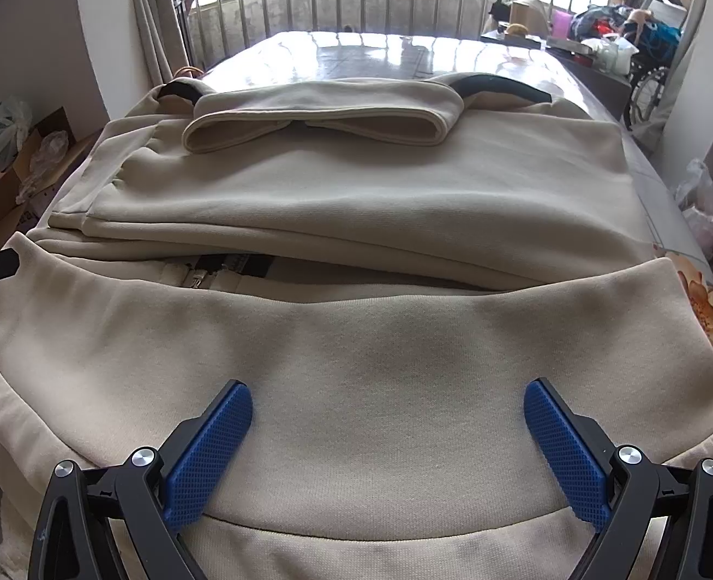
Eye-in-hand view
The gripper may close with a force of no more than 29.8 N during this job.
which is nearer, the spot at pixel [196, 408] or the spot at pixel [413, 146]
the spot at pixel [196, 408]
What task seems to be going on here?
A beige piece of clothing seems to be getting folded.
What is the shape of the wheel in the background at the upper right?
Round
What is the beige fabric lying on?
A shiny, light-coloured flat surface
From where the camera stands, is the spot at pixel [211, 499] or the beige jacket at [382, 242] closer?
the spot at pixel [211, 499]
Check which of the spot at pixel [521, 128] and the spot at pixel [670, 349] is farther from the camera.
the spot at pixel [521, 128]
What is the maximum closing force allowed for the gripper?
The gripper may close with at most 29.8 N of force.
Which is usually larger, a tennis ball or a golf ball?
A tennis ball is larger than a golf ball.
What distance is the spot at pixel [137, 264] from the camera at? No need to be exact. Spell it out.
fifteen centimetres
